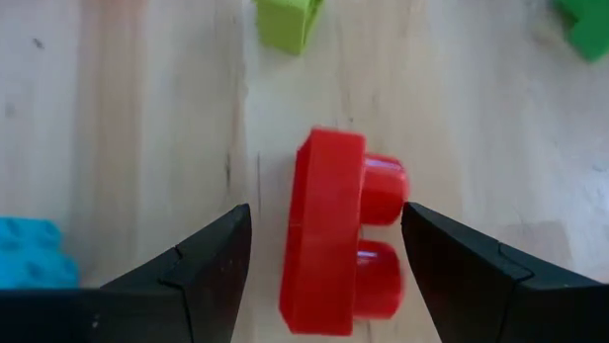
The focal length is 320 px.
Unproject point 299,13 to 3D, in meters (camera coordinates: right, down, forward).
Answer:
(-0.002, -0.059, 0.119)

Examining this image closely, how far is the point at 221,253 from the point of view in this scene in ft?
0.25

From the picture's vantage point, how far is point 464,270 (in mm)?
74

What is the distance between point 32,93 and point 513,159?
0.694ft

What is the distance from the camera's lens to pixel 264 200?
13.3 cm

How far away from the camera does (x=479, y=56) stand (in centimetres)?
15.2

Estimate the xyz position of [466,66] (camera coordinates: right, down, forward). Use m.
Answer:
(0.076, -0.049, 0.150)

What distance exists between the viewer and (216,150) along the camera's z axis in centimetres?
13.6

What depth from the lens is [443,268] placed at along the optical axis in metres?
0.08

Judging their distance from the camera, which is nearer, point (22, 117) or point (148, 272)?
point (148, 272)

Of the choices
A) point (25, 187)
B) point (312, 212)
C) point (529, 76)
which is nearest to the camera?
point (312, 212)

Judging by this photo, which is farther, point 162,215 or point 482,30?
point 482,30

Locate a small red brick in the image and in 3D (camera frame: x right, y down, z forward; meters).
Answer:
(334, 237), at (0.009, 0.020, 0.100)

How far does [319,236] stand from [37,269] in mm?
93

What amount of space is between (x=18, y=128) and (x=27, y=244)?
57 millimetres

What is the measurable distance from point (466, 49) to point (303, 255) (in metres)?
0.13

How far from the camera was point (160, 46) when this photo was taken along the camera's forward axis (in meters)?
0.14

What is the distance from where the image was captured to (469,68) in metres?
0.15
